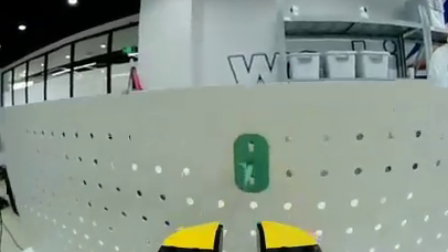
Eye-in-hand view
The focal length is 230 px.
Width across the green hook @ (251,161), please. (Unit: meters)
0.026 m

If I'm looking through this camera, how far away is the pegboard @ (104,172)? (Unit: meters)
0.194 m

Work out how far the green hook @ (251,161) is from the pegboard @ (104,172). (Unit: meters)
0.144 m

